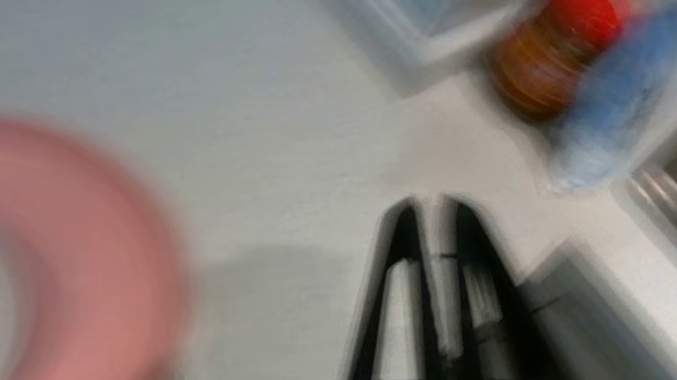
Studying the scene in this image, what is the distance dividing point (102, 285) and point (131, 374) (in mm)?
49

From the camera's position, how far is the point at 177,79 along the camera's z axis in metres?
0.347

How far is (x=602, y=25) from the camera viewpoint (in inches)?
13.66

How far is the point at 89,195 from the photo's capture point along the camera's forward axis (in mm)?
307

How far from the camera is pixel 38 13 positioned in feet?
1.136

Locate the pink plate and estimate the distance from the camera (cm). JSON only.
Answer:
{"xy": [102, 280], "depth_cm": 28.9}

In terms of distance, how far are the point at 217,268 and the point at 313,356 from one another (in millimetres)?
73

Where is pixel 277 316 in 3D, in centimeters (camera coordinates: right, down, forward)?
(-3.5, 7.1, 30.6)

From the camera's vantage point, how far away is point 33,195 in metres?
0.298

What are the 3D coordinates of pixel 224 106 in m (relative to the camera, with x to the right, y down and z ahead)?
(-0.070, -0.051, 0.347)

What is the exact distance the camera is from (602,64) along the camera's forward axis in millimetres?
361

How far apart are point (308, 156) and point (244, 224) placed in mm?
60

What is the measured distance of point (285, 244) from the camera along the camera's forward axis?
0.324 meters

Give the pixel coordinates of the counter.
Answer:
(288,96)

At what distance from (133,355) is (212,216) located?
0.286 ft

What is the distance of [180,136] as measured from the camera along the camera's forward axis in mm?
336
